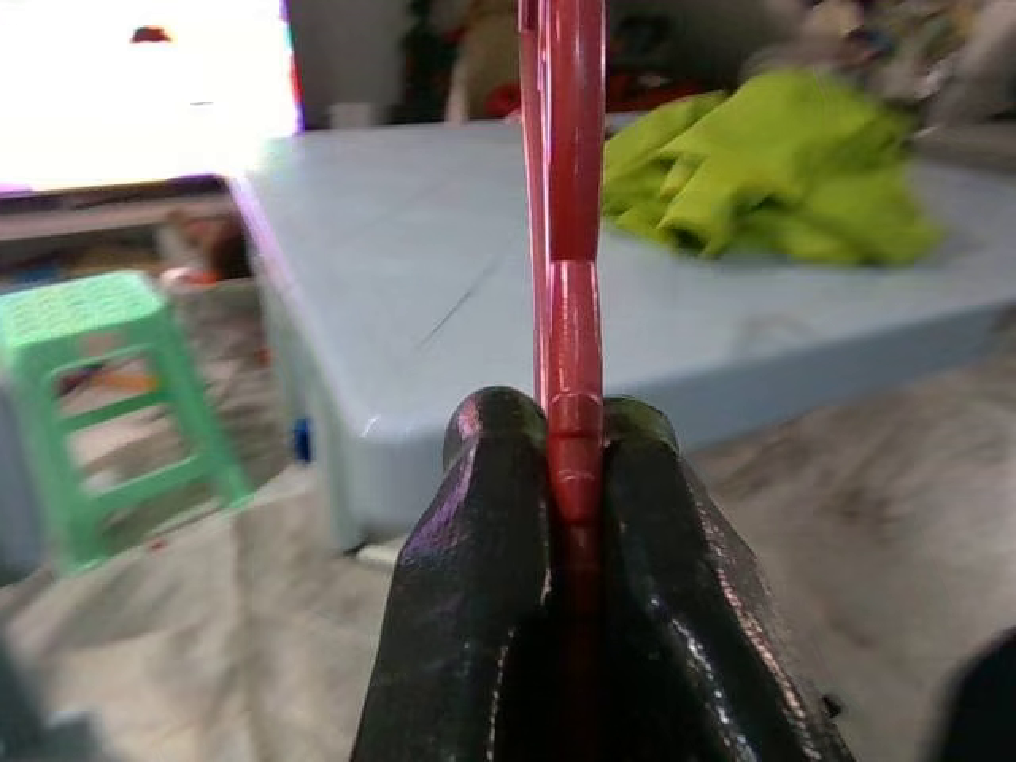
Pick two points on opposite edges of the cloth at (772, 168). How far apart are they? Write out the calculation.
Physical span ≈ 12.2 cm
Edge pixels: (769, 250), (777, 72)
Span in the image = sqrt((777 - 769)^2 + (250 - 72)^2) = 178 px
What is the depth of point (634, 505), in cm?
6.7
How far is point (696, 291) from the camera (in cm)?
35.3
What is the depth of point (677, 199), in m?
0.401
